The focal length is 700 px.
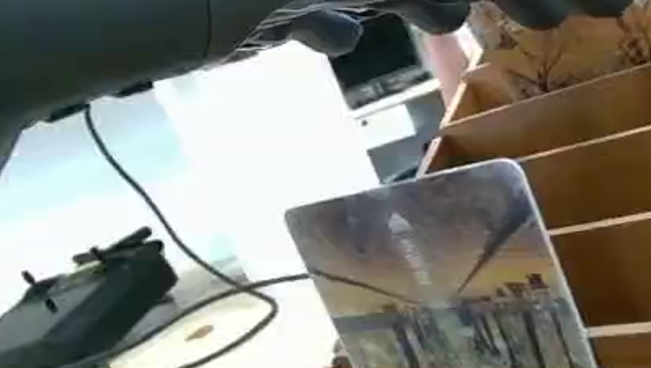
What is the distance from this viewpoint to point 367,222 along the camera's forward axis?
0.124 metres

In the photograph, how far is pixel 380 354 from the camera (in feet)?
0.439

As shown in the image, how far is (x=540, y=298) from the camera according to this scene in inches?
4.19

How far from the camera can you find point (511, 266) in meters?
0.108

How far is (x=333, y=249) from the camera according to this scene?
132mm

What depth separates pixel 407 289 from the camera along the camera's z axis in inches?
4.87

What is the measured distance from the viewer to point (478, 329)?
11.6 centimetres

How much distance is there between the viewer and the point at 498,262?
109 millimetres
